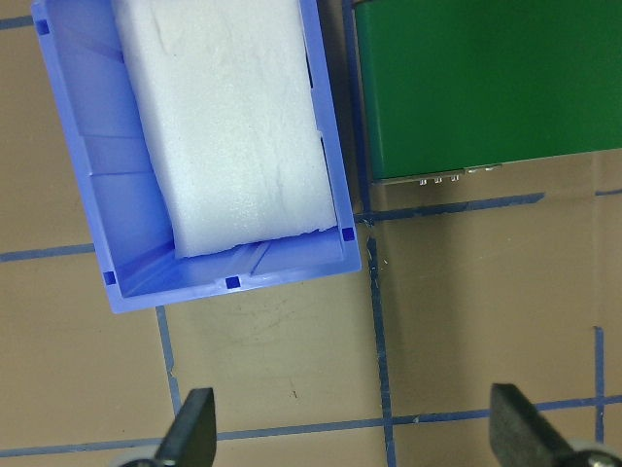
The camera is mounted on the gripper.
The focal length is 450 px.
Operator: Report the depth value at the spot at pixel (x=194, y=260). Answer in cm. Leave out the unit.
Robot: 44.7
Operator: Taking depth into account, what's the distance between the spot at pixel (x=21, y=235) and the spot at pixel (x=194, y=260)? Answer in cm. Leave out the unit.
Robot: 20.8
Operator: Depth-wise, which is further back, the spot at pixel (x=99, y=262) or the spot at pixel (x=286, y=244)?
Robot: spot at pixel (x=286, y=244)
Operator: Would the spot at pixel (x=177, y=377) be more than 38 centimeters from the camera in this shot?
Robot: yes
